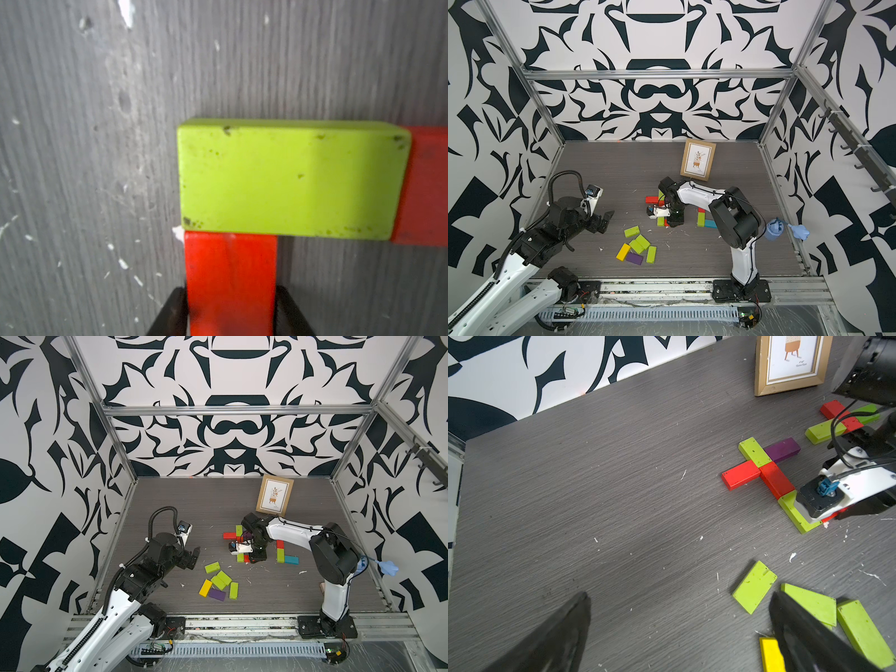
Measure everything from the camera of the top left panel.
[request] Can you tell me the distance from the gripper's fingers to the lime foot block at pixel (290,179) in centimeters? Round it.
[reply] Roughly 6 cm
